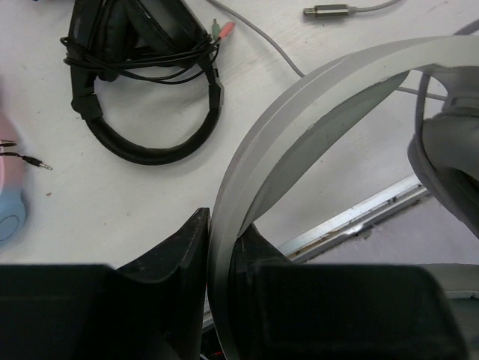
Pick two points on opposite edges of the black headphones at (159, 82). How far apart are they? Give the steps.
True size ≈ 15.3 cm
Opposite edges: (72, 82), (219, 82)
Size in pixels = 219 - 72 = 147 px
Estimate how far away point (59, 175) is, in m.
0.366
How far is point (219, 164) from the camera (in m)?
0.358
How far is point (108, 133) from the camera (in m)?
0.325
